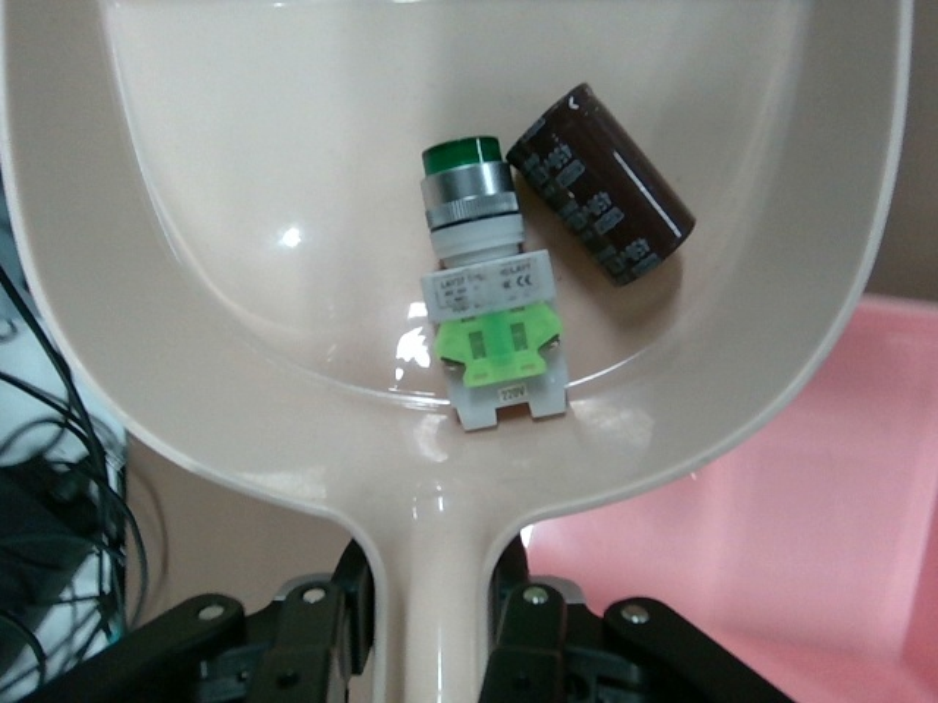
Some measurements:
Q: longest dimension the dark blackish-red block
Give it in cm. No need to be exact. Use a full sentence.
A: At its longest, the dark blackish-red block measures roughly 6 centimetres.
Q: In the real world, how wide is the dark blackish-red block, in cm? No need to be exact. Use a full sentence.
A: The dark blackish-red block has a width of 3 centimetres.
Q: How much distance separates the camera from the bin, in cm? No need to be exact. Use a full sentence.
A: The depth of the bin is 38 centimetres.
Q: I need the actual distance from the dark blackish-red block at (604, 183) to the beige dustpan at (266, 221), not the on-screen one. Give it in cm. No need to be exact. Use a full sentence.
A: Taking depth into account, the dark blackish-red block and the beige dustpan are 12 centimetres apart.
